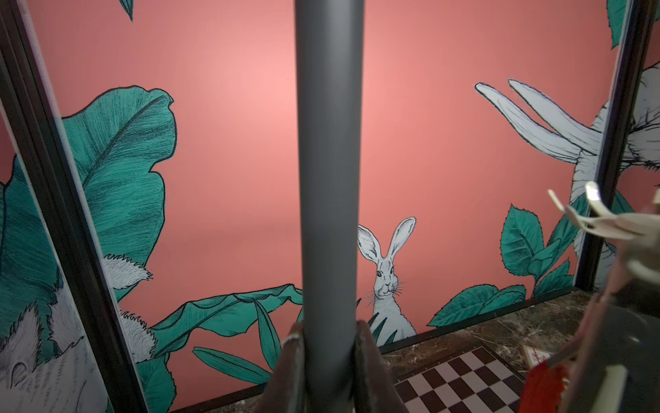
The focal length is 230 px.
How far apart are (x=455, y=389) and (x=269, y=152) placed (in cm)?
52.7

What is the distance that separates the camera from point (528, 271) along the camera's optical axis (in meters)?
0.675

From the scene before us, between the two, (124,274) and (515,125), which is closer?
(124,274)

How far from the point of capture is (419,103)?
19.31 inches

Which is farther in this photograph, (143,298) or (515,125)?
(515,125)

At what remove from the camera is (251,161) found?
421 mm

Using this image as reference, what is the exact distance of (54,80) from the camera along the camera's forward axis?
327mm

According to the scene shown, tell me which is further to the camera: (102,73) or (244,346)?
(244,346)

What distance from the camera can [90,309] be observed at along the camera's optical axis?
0.364 meters

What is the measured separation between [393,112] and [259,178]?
0.297 m

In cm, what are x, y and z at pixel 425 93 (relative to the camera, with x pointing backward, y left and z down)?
(-49.0, -21.5, -21.1)

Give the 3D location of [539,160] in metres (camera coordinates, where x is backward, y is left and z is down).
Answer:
(-0.607, -0.566, -0.098)

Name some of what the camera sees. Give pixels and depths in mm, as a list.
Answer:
- pole (329, 178): 63 mm

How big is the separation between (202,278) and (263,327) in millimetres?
158

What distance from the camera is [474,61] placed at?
506 millimetres

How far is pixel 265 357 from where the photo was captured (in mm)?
496

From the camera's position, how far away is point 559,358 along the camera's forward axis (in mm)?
214

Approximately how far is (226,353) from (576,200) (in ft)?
3.257
